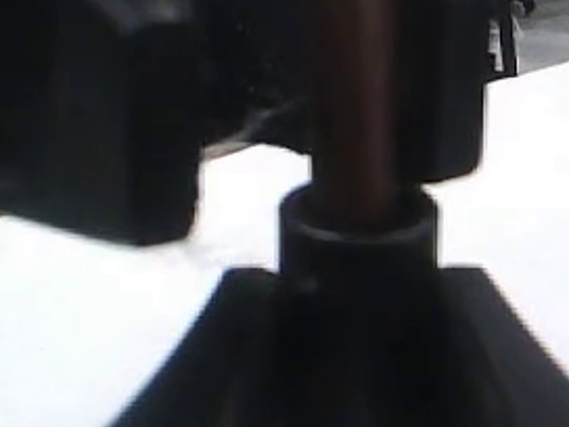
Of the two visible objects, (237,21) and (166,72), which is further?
(237,21)

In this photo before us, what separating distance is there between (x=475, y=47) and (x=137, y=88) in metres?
0.038

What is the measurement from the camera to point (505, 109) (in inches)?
29.06

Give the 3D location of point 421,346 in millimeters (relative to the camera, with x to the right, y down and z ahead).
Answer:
(14, 14, 110)

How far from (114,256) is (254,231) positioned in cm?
8.9

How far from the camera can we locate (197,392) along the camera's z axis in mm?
92

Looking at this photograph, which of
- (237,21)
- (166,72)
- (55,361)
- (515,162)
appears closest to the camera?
(166,72)

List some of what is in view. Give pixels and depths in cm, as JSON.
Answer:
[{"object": "bolt", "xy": [358, 5], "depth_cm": 9.5}, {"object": "black sleeve", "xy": [358, 340], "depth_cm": 10.8}]

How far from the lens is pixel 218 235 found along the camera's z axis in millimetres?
669

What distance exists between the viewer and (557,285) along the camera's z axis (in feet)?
1.839

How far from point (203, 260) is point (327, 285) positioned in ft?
1.782

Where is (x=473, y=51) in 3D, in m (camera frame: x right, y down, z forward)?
(0.020, -0.017, 0.106)

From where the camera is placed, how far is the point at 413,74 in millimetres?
109

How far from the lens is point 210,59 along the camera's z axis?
158mm

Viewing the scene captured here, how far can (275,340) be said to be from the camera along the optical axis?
108 millimetres

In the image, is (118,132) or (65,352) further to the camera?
(65,352)

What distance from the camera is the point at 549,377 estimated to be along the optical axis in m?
0.093

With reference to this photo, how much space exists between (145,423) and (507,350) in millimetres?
34
